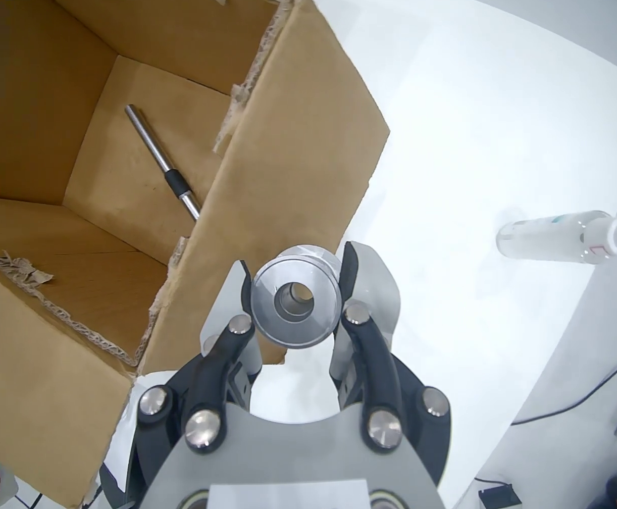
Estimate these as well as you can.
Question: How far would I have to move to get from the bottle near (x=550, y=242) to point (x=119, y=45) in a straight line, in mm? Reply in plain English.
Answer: The direct distance between the bottle near (x=550, y=242) and point (x=119, y=45) works out to 495 mm.

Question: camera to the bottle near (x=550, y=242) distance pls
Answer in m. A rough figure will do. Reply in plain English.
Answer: In camera coordinates, the bottle near (x=550, y=242) has a depth of 0.19 m.

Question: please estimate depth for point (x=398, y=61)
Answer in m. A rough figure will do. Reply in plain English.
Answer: From where the picture was taken, point (x=398, y=61) is about 0.26 m away.

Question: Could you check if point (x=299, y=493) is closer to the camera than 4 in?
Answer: Yes.

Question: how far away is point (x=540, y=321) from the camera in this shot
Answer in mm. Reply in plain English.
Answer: From the viewpoint of this photo, point (x=540, y=321) is 256 mm away.

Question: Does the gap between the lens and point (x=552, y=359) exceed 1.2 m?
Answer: No.

